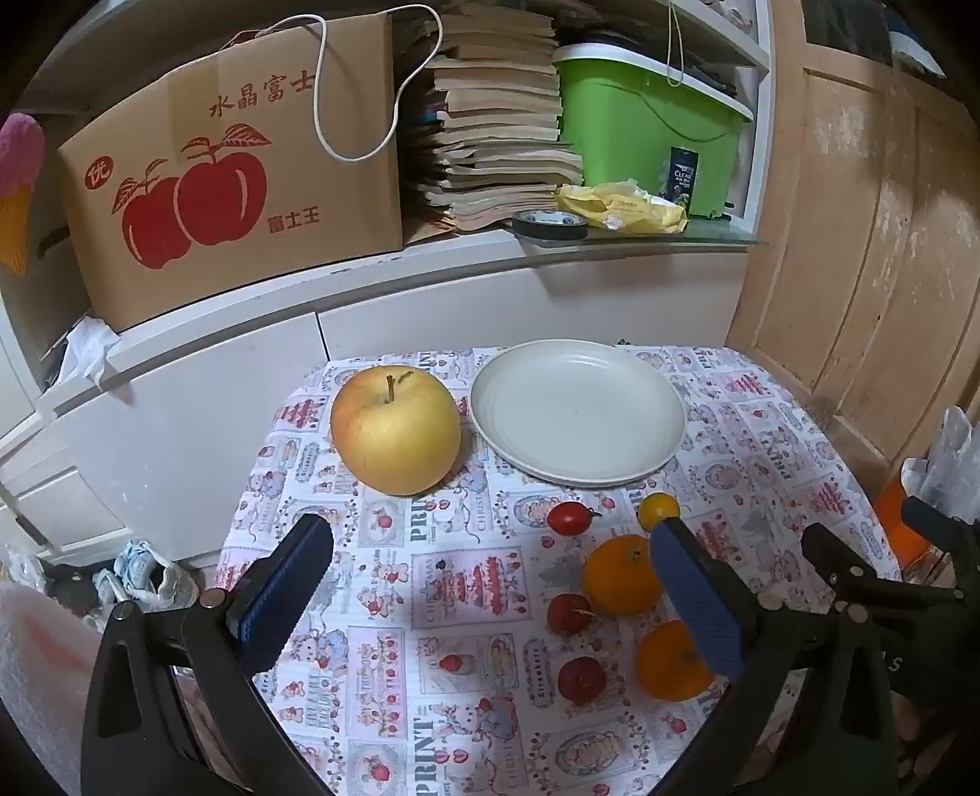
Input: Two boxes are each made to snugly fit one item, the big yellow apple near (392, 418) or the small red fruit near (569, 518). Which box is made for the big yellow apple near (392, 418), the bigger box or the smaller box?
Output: the bigger box
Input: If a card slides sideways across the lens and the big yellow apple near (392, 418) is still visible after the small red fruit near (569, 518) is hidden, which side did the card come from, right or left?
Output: right
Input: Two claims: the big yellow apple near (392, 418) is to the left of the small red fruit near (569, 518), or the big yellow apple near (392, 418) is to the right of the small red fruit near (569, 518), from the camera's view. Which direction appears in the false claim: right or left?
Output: right
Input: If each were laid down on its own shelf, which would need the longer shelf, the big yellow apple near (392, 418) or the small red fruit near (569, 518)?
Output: the big yellow apple
